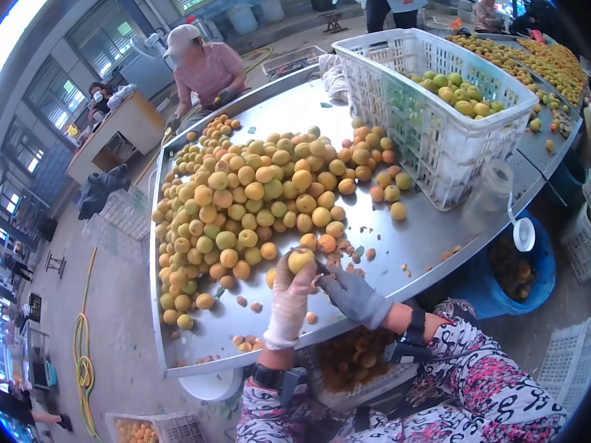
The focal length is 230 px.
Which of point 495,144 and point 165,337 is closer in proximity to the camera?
point 495,144

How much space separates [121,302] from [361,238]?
1504mm

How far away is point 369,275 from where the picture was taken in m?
0.460

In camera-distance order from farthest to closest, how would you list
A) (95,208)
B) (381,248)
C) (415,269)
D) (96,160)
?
(96,160) → (95,208) → (381,248) → (415,269)

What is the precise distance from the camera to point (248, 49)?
239.5 centimetres

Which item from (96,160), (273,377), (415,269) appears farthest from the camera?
(96,160)

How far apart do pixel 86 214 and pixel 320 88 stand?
127.0cm

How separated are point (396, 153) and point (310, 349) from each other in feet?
2.041

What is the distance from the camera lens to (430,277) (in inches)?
14.81

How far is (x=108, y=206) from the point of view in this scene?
1.009 metres

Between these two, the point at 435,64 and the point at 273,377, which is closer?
the point at 273,377

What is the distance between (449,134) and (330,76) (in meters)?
0.661

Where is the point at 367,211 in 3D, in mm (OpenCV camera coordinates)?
(179, -26, 542)

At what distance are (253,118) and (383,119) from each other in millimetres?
572

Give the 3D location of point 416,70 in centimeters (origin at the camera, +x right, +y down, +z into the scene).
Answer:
(45.3, -55.1, 60.3)

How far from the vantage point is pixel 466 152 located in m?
0.310

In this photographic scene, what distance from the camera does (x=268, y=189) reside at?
54.0 cm

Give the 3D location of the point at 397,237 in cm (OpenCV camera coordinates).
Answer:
(23.4, 3.7, 48.4)

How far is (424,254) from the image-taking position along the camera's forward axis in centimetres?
44.2

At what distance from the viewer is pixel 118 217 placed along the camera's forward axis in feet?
3.563

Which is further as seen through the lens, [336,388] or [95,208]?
[95,208]

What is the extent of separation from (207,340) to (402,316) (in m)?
0.460

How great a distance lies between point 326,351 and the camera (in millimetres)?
650
